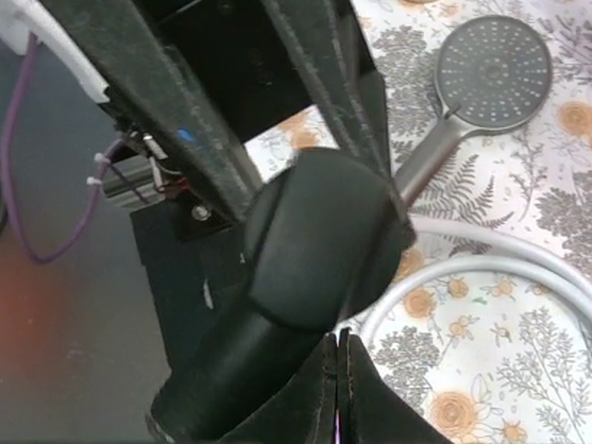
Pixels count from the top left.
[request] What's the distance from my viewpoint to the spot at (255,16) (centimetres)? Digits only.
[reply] 17.6
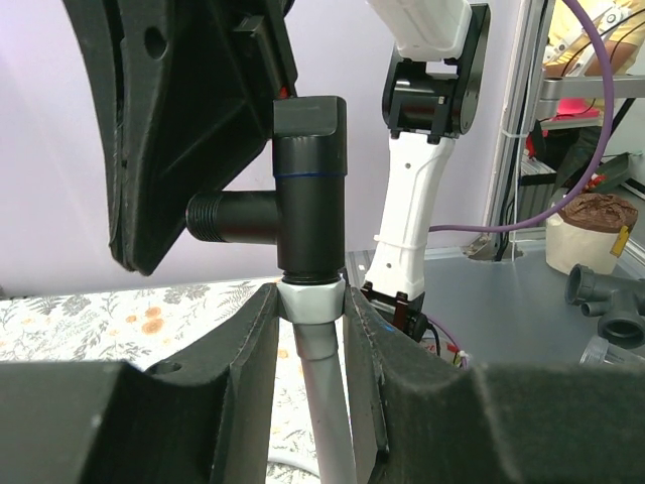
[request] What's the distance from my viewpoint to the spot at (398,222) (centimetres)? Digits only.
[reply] 45.9
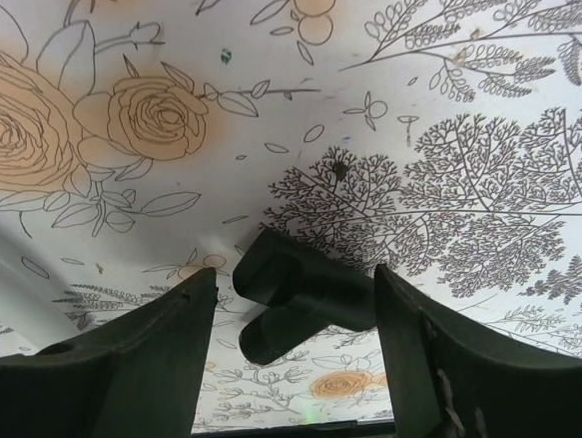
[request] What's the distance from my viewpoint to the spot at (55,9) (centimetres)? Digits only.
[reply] 8.8
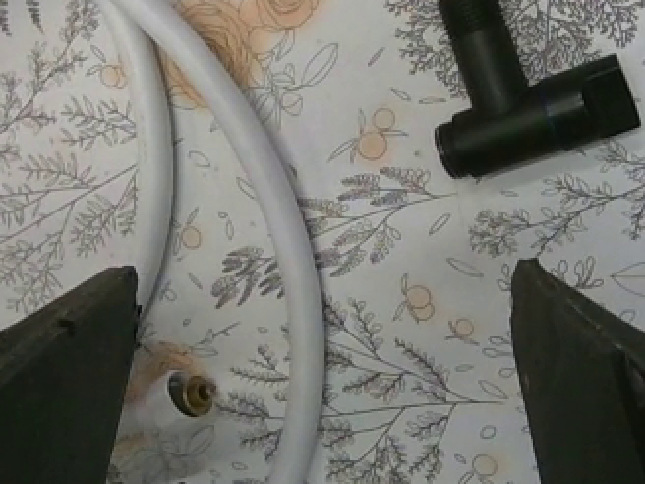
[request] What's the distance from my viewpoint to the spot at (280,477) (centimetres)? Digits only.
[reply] 32.0
